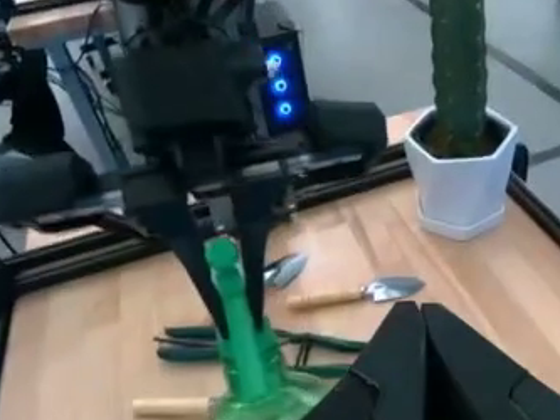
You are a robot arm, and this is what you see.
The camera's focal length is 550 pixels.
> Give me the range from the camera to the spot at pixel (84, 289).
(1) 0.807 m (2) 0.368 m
(1) 0.807 m
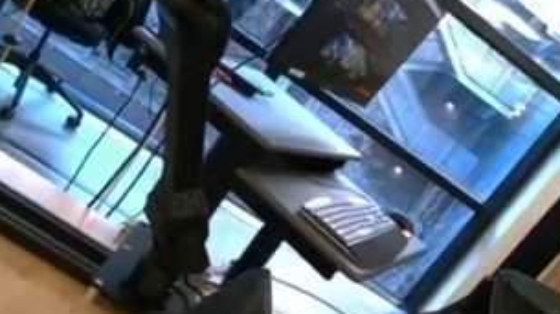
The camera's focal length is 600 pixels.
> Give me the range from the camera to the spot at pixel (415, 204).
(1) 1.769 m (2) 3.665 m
(2) 3.665 m
